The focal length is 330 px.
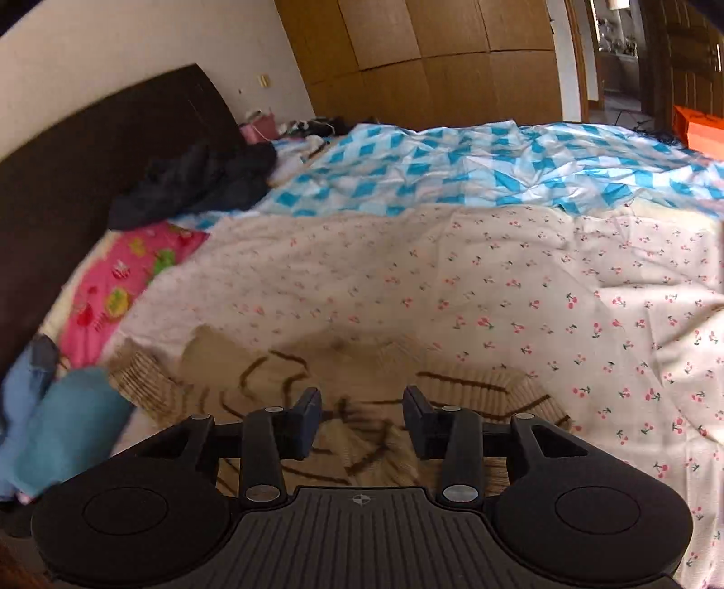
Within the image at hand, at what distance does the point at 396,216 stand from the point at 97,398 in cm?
59.4

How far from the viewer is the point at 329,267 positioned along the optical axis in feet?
1.712

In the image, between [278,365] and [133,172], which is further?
[133,172]

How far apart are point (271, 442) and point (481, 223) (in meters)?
0.465

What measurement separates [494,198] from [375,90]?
182.4 cm

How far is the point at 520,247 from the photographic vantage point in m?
0.389

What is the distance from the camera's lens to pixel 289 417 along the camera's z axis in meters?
0.094

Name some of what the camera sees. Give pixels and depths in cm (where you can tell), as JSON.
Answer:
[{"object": "rumpled sweater", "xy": [362, 363], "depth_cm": 35.2}, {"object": "teal rolled cloth", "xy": [77, 417]}, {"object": "dark headboard", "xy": [91, 159], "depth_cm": 73.9}]

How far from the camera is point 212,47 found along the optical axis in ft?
3.910

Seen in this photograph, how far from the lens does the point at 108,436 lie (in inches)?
14.07

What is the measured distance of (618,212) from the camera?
41.3 centimetres

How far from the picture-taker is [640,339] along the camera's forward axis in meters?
0.274

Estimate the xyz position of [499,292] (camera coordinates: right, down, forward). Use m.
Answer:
(0.164, -0.023, 0.384)

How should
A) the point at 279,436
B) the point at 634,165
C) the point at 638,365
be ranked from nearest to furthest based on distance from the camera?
the point at 279,436 < the point at 638,365 < the point at 634,165

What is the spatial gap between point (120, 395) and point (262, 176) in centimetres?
75.6

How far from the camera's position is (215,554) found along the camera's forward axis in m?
0.039

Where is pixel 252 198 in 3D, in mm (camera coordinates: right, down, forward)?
(-295, -305, 835)
